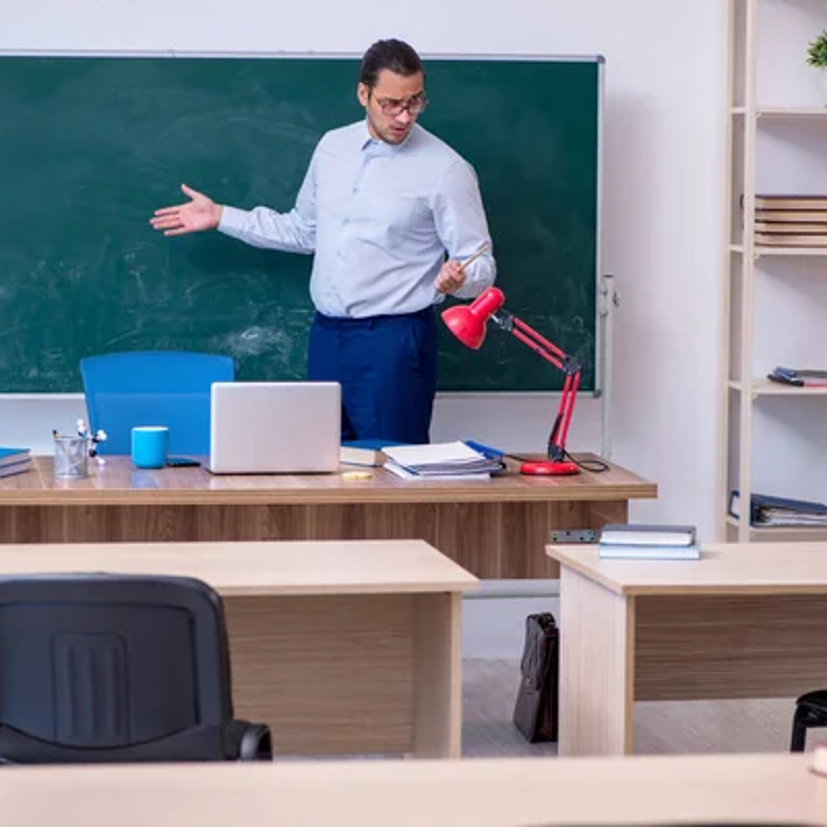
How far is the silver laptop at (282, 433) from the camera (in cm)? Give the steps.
Edge pixels: (209, 428), (340, 428)
Physical size ≈ 33.0 cm
Size in the image = 340 - 209 = 131 px
Focal length ≈ 2900 px
Depth = focal length · physical size / size in the image = 2900 · 33.0 / 131 = 730.5 cm
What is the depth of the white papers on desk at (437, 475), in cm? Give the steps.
Edge pixels: (383, 467), (490, 478)
Physical size ≈ 27.3 cm
Size in the image = √((490 - 383)² + (478 - 467)²) = 108 px
Depth = focal length · physical size / size in the image = 2900 · 27.3 / 108 = 733.1 cm
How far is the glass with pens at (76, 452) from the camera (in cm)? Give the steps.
Edge pixels: (80, 418), (80, 478)
Physical size ≈ 15.1 cm
Size in the image = 478 - 418 = 60 px
Depth = focal length · physical size / size in the image = 2900 · 15.1 / 60 = 729.8 cm
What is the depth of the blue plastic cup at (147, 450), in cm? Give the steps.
Edge pixels: (149, 425), (149, 469)
Physical size ≈ 11.4 cm
Size in the image = 469 - 425 = 44 px
Depth = focal length · physical size / size in the image = 2900 · 11.4 / 44 = 751.4 cm
